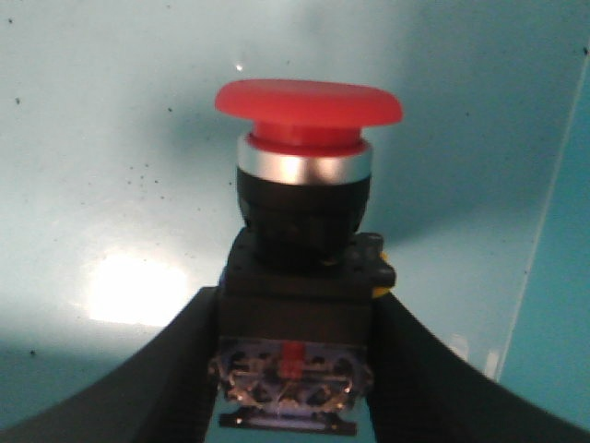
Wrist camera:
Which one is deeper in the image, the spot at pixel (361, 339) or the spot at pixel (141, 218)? It's the spot at pixel (141, 218).
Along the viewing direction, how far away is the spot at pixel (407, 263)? 6.4 in.
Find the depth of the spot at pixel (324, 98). About 2.9 in from the camera.
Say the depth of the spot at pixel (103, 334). It's roughly 6.5 in from the lens.
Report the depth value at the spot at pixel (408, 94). The depth is 5.9 in.
